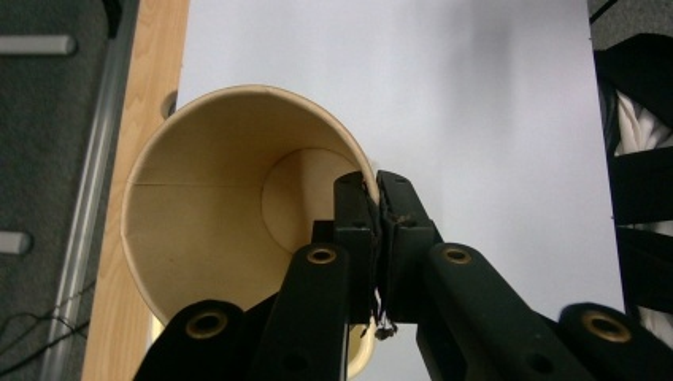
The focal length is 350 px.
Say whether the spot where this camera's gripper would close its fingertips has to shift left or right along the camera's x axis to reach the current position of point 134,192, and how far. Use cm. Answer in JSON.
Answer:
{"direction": "left", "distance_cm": 7.8}

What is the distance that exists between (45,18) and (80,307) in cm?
120.1

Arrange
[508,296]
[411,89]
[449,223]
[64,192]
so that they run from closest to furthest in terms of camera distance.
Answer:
[508,296]
[449,223]
[411,89]
[64,192]

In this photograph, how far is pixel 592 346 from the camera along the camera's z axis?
0.175ft

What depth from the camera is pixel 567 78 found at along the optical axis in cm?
37.8

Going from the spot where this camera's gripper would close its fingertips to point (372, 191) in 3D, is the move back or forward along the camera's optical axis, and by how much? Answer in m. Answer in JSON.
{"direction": "back", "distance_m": 0.019}

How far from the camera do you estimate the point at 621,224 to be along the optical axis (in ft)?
1.19

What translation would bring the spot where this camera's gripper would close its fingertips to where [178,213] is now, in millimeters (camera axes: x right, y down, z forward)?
(-76, 2, 31)

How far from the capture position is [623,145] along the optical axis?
38.4 centimetres

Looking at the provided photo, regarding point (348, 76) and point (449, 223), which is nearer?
point (449, 223)

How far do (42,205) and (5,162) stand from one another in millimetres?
261

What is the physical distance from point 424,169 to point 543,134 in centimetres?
13.2

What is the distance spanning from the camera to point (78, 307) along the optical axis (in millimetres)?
1162

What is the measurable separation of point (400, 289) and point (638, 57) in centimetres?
52.8

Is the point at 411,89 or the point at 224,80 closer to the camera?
the point at 411,89

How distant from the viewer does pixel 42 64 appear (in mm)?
1391

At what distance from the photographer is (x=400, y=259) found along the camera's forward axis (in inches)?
3.17

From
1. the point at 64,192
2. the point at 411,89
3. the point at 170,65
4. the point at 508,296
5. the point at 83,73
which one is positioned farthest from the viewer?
the point at 83,73

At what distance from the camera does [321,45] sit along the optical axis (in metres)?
0.43

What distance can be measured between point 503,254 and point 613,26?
3.553 ft

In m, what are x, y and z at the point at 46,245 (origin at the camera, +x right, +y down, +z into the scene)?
(-1.042, 0.196, 1.228)

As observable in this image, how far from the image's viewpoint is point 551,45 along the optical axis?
1.271ft

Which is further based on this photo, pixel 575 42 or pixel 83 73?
pixel 83 73

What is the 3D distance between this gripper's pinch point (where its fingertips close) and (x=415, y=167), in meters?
0.28

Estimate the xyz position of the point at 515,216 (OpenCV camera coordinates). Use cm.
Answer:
(18.7, 2.7, 35.9)

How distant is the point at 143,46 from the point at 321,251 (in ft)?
1.84

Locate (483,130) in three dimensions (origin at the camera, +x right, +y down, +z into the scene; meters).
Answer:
(0.163, -0.067, 0.382)
